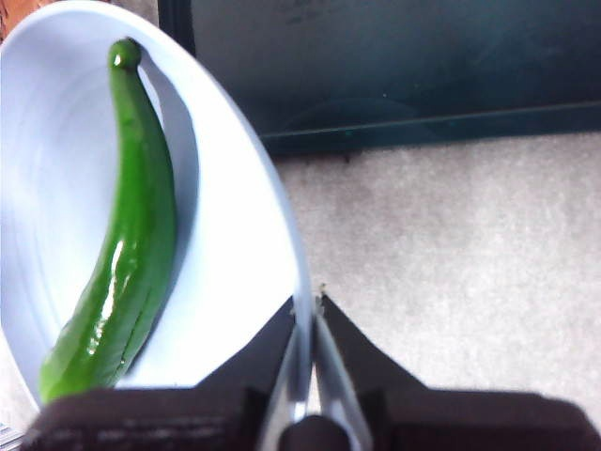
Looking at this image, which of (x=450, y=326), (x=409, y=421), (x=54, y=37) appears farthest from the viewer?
(x=450, y=326)

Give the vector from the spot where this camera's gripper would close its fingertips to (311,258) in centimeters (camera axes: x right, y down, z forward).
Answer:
(0.1, -1.0, 11.1)

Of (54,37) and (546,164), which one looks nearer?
(54,37)

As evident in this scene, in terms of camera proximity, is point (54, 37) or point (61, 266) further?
point (61, 266)

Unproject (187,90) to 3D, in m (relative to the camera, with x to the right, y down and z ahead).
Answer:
(-0.040, -0.044, 0.141)

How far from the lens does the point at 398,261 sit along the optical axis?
0.21m

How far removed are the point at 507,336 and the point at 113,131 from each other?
0.612 feet

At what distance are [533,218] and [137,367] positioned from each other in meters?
0.18

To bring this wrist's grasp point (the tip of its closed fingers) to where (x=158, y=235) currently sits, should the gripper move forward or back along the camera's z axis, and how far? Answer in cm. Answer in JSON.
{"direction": "forward", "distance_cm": 2.7}

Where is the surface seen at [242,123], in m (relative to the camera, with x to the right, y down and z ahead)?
(-0.017, -0.026, 0.109)

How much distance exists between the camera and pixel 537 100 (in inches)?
6.45

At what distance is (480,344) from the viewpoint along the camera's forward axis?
190mm

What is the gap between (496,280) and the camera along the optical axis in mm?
183

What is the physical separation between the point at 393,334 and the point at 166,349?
10.8 centimetres

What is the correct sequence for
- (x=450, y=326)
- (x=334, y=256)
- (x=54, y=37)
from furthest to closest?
(x=334, y=256)
(x=450, y=326)
(x=54, y=37)

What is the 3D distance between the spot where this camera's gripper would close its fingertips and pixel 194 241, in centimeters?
6.0

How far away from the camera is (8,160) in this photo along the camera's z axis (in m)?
0.19

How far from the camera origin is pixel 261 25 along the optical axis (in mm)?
231

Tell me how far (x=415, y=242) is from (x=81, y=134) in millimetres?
156

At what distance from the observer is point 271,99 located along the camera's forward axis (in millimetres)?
233

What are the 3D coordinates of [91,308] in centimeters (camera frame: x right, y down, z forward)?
(-7.9, 3.1, 15.5)

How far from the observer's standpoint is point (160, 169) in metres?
0.15

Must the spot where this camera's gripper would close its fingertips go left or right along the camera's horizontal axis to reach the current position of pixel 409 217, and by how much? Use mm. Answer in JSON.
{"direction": "right", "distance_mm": 47}

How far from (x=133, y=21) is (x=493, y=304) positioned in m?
0.17

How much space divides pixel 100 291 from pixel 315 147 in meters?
0.12

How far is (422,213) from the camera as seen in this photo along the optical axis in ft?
0.65
